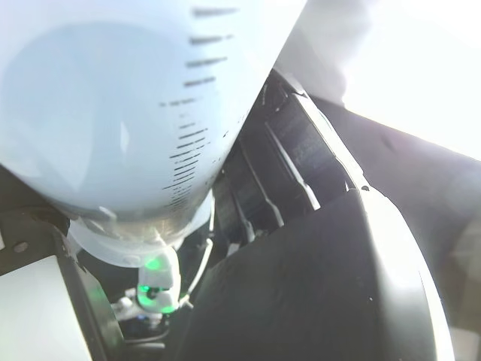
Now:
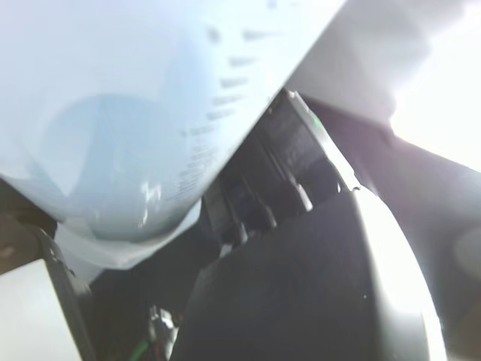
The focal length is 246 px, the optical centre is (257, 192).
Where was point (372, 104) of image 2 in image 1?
[325, 80]
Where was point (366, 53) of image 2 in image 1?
[313, 25]
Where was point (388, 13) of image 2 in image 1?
out of view
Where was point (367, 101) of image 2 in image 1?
[320, 77]
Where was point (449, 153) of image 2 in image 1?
[403, 125]
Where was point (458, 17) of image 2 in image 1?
out of view
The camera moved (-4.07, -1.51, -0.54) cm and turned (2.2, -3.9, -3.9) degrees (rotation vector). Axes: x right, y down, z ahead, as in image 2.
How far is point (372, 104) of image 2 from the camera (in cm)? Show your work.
Same point in image 1: (325, 80)
Lens distortion: small
Without the rotation = (325, 80) rotated by (-2.2, 3.9, 3.9) degrees = (349, 94)
Parallax in x = 349 - 372 = -23 px
Pixels from centre = 349 - 257 = 92 px
Depth = (focal length × move right - pixels from centre × move ahead) / parallax = (246 × (-4.07) - 92 × (-0.54)) / (-23) = (-1001.22 - (-49.68)) / (-23) = -951.54 / (-23) = 41.4 cm
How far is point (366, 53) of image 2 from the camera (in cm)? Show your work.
Same point in image 1: (313, 25)
Lens distortion: small
Without the rotation = (313, 25) rotated by (-2.2, 3.9, 3.9) degrees = (340, 40)
Parallax in x = 340 - 366 = -26 px
Pixels from centre = 340 - 257 = 83 px
Depth = (focal length × move right - pixels from centre × move ahead) / parallax = (246 × (-4.07) - 83 × (-0.54)) / (-26) = (-1001.22 - (-44.82)) / (-26) = -956.4 / (-26) = 36.8 cm
